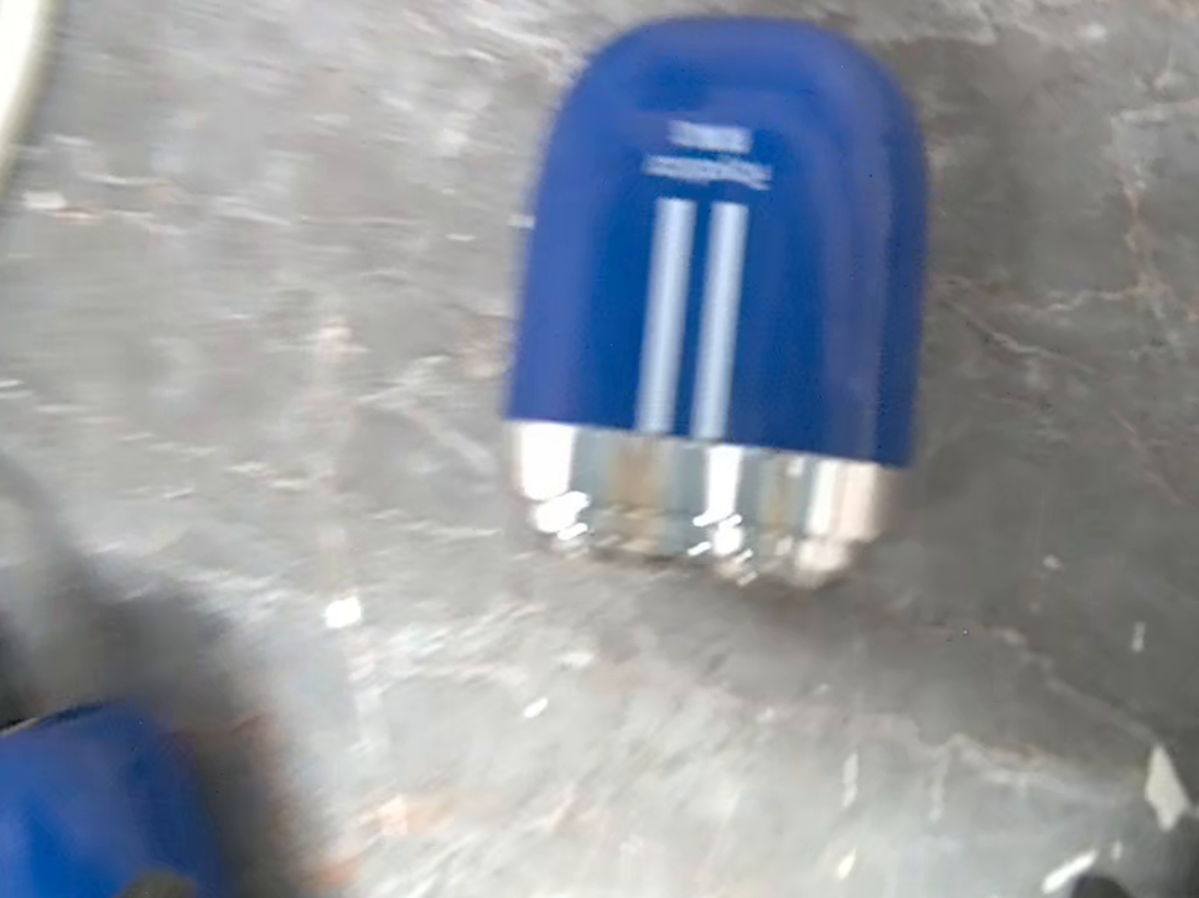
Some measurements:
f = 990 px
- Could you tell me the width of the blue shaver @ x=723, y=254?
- 0.053 m
